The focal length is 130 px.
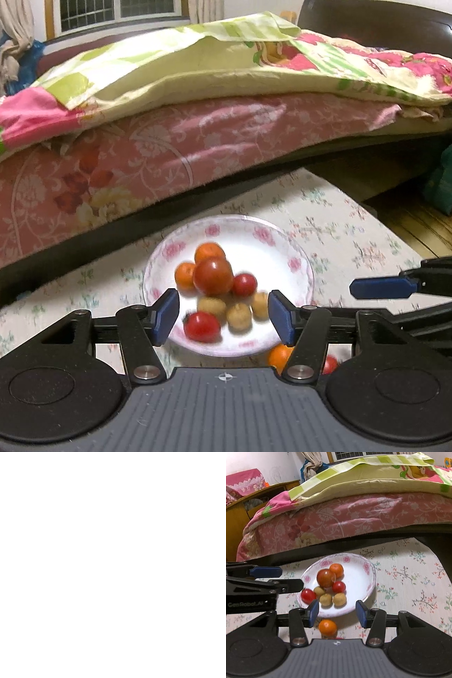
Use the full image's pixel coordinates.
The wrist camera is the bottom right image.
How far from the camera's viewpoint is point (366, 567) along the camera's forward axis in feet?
0.935

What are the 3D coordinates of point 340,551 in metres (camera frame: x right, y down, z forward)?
(0.006, -0.039, 0.372)

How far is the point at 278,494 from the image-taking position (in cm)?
35.2

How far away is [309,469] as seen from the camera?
1916 mm

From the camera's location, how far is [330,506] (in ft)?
1.041

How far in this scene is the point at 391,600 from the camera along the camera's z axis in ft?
0.765

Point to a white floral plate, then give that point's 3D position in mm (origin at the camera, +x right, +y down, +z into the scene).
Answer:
(358,573), at (45, 21, 298)

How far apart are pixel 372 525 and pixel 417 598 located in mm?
200

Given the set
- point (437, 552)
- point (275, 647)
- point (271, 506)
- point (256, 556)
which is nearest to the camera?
point (275, 647)

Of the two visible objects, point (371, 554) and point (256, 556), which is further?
point (256, 556)

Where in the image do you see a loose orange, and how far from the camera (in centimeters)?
(327, 627), 19.9 centimeters

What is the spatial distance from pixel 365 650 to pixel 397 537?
0.325 metres

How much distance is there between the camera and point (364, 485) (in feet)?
0.907

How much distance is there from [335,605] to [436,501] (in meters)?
0.361

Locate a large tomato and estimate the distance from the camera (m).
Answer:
(325, 578), 0.264 m

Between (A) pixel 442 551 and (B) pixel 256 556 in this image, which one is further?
(B) pixel 256 556

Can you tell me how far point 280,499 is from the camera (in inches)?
13.47

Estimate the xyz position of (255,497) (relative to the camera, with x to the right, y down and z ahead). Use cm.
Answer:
(-71.6, -59.9, 83.7)

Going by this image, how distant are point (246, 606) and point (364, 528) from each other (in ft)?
0.995

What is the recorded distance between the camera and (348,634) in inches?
8.16
